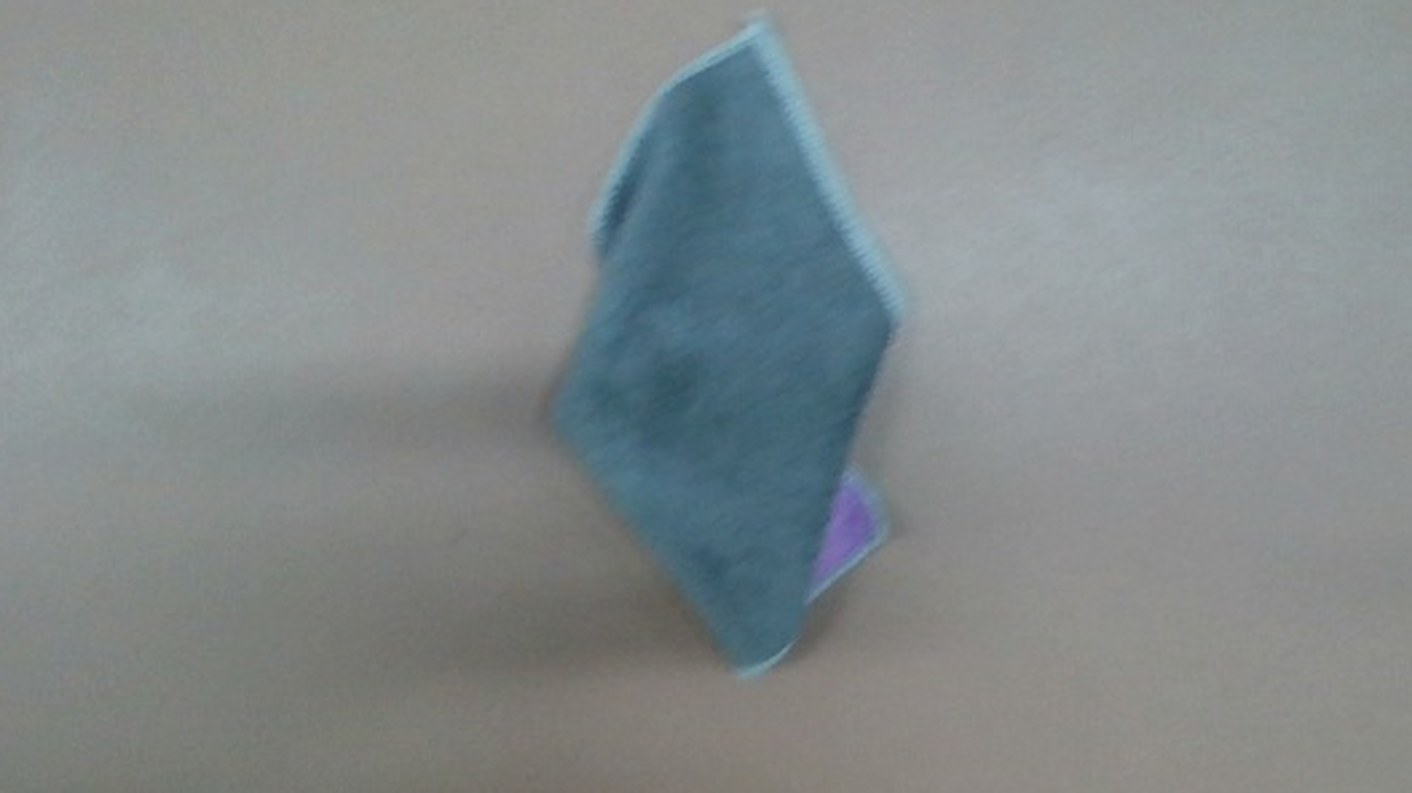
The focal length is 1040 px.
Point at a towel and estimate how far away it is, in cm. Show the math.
Position in the image: (748, 304)
Edges: (625, 145), (835, 576)
Size in pixels = √((835 − 625)² + (576 − 145)²) = 479 px
Physical size ≈ 20.0 cm
Distance = focal length × physical size / size in pixels = 1040 × 20.0 / 479 = 43.4 cm
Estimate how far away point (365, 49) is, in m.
0.420
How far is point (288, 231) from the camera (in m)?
0.433
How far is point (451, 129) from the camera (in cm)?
42.5
